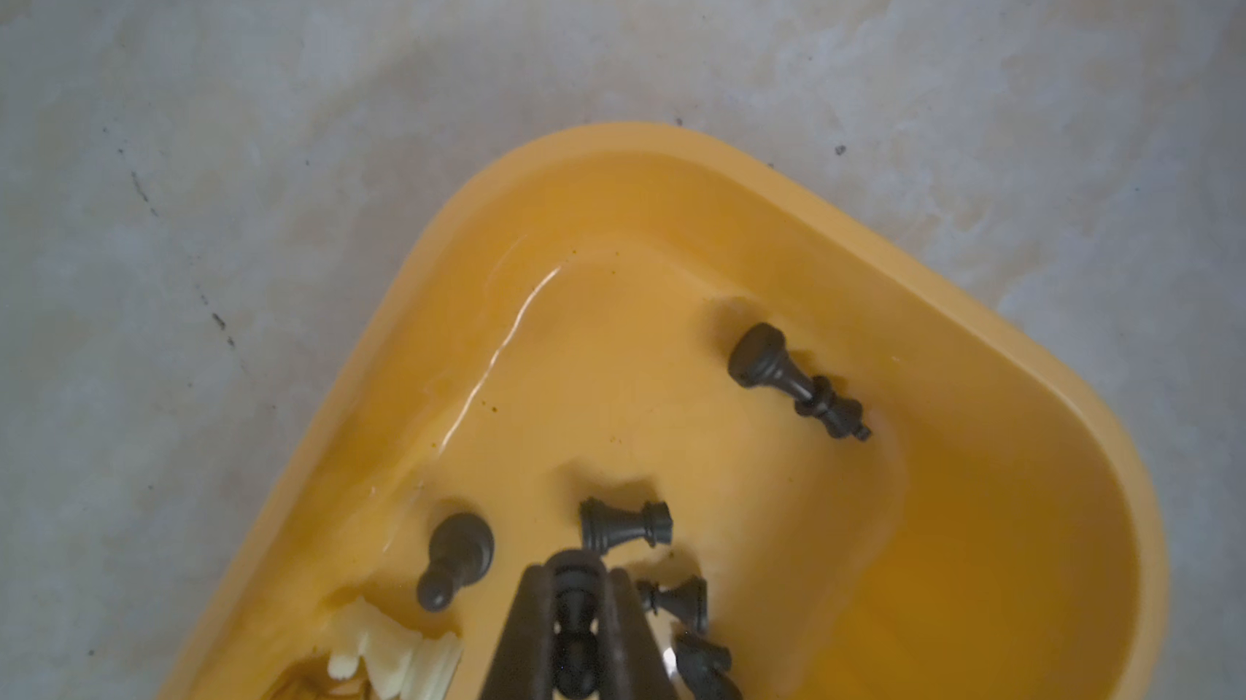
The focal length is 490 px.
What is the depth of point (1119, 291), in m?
0.152
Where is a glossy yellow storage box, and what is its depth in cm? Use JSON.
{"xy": [937, 570], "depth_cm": 13.4}
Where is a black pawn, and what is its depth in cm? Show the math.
Position in the image: (460, 543)
Endpoints: (430, 556), (486, 572)
Span in pixels = √((486 - 430)² + (572 - 556)²) = 58 px
Physical span ≈ 1.9 cm
Distance = focal length · physical span / span in pixels = 490 · 1.9 / 58 = 16.1 cm
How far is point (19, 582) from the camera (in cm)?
17.2
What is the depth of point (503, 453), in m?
0.159
